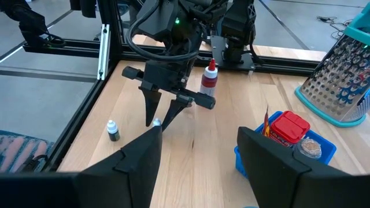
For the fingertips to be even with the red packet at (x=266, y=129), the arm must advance 7 inches.
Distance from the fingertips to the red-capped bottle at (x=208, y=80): 12 inches.
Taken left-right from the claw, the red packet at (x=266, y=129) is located 5 inches to the right.
